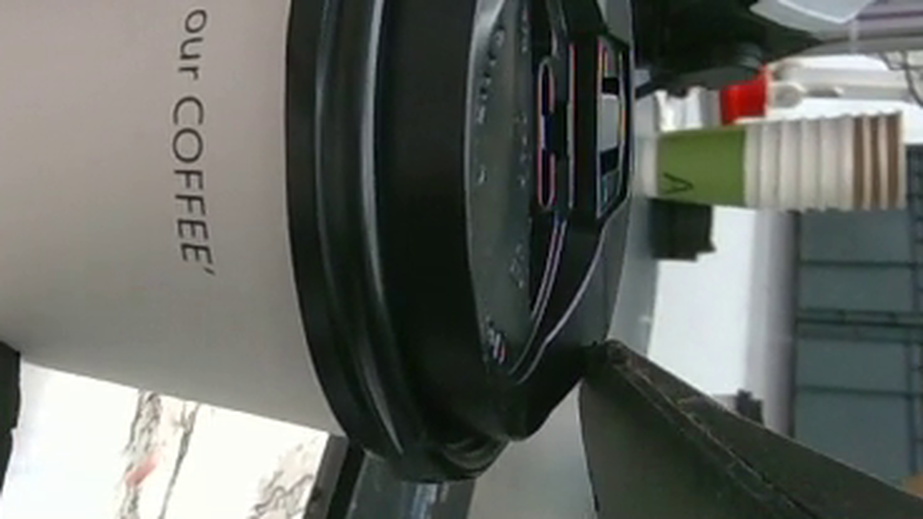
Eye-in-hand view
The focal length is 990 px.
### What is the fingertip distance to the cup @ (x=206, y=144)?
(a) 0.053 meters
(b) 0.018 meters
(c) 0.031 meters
(a)

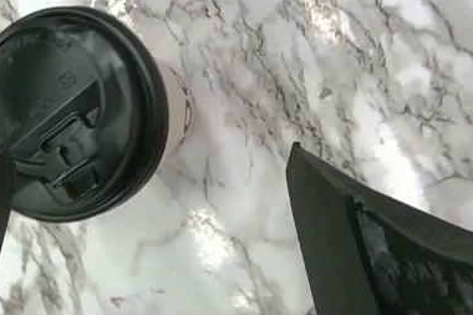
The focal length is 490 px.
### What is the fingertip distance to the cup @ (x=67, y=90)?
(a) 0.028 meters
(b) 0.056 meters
(b)

